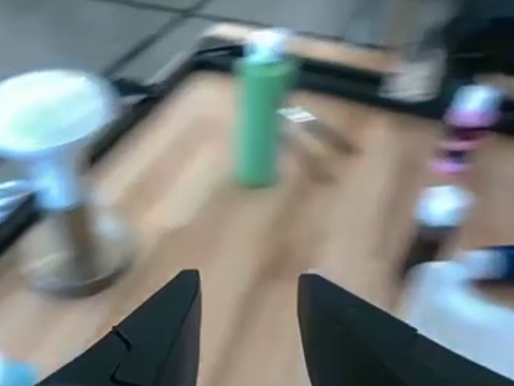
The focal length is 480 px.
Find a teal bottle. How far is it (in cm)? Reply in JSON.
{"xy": [266, 69], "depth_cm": 43.9}
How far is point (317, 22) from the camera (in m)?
2.897
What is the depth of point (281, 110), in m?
0.464
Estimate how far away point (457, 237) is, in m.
0.471
